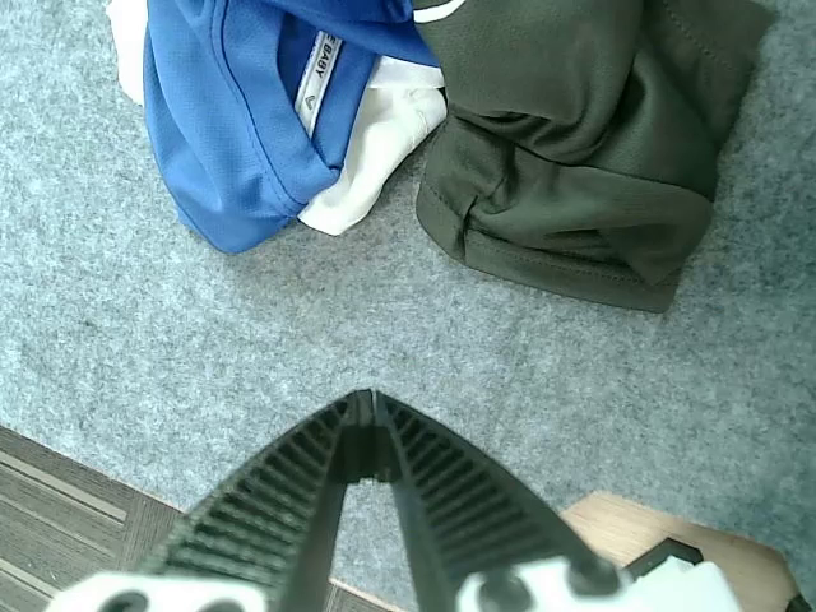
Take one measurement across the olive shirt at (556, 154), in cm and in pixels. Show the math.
Actual size ≈ 10.5 cm
Edge pixels: (430, 154), (716, 156)
Size in pixels = √((716 - 430)² + (156 - 154)²) = 286 px
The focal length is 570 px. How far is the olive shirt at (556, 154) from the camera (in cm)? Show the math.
Depth = focal length × actual size / size in pixels = 570 × 10.5 / 286 = 20.9 cm
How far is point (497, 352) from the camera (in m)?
0.250
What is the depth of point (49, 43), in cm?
29.6
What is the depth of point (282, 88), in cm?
21.3
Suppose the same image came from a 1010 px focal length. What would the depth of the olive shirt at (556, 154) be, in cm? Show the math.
Depth = focal length × actual size / size in pixels = 1010 × 10.5 / 286 = 37.1 cm
